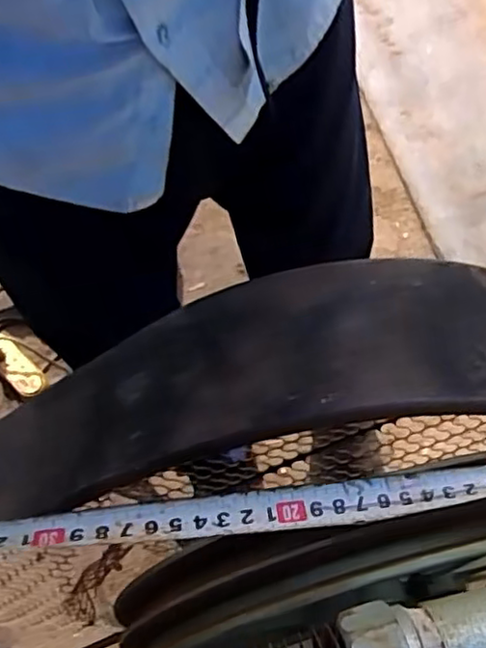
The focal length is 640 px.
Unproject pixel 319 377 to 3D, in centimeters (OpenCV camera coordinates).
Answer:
(3.4, 2.6, 27.9)

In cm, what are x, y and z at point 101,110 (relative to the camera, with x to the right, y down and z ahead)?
(-9.5, -14.0, 52.5)

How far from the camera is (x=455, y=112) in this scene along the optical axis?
4.930 ft

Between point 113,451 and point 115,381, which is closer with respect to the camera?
point 113,451

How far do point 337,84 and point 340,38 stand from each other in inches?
1.42

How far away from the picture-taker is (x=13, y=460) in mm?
365

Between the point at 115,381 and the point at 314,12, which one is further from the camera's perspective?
the point at 314,12

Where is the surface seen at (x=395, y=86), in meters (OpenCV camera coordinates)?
(0.341, -0.481, 1.509)

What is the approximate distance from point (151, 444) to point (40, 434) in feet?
0.317

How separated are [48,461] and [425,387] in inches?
7.76

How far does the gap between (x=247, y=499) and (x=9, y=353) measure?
111.0 centimetres

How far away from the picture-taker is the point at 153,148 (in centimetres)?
56.0

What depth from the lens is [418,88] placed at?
152.3 cm

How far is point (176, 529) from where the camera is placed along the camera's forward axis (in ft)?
0.855

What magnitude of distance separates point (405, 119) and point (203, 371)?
129.5cm

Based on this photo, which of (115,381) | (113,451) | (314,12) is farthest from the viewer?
(314,12)

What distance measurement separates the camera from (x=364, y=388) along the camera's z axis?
27.2 cm

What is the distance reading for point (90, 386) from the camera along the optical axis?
0.349m

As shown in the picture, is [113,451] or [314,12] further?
[314,12]

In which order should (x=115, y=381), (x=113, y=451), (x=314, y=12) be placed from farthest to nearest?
(x=314, y=12), (x=115, y=381), (x=113, y=451)

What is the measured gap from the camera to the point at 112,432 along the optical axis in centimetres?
31.3

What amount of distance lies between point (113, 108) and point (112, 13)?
77 mm

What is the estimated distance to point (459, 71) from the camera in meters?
1.581
